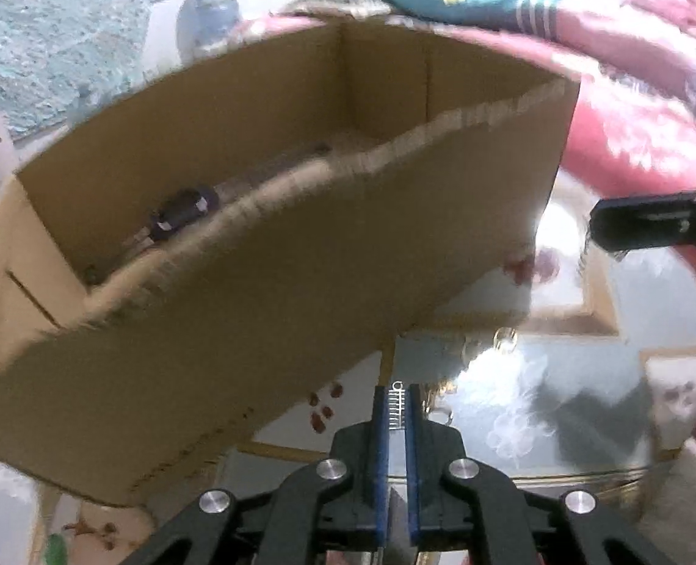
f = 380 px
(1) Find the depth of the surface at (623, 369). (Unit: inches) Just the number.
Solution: 6.3
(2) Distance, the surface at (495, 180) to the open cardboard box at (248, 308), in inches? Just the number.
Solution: 4.6
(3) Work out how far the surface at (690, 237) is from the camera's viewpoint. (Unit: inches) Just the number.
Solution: 3.7
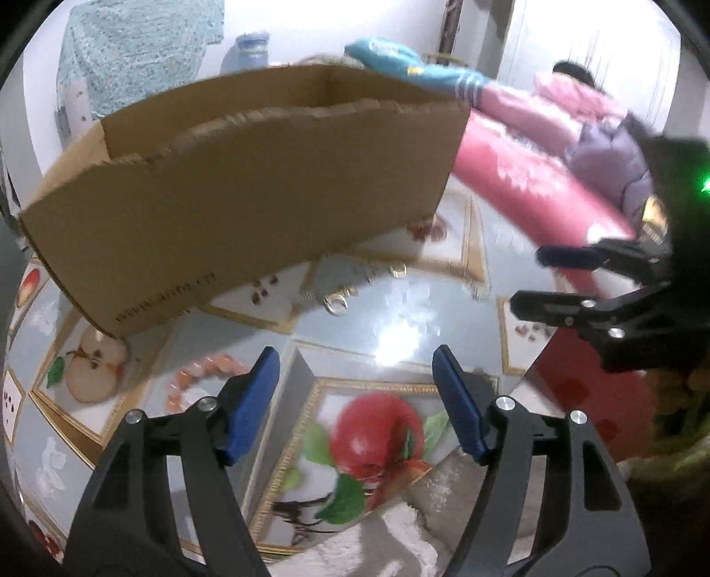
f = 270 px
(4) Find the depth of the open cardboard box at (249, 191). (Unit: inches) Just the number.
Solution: 5.0
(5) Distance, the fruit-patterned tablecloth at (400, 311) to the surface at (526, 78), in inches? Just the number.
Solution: 110.9
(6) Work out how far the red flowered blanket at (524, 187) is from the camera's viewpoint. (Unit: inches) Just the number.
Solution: 11.3
